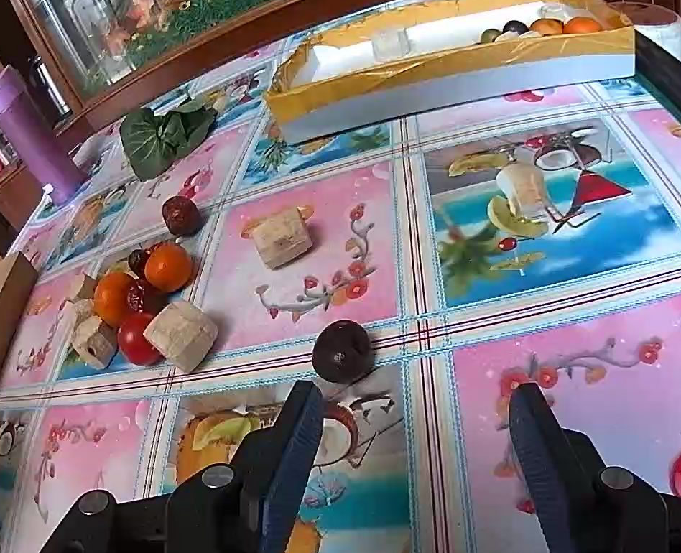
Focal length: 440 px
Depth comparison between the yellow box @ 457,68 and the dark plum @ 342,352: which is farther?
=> yellow box
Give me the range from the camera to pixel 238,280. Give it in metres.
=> 0.265
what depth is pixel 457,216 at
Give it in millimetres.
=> 229
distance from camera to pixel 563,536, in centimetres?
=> 6.0
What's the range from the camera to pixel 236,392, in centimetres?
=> 20.9
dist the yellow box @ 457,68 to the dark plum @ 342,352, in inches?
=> 8.6
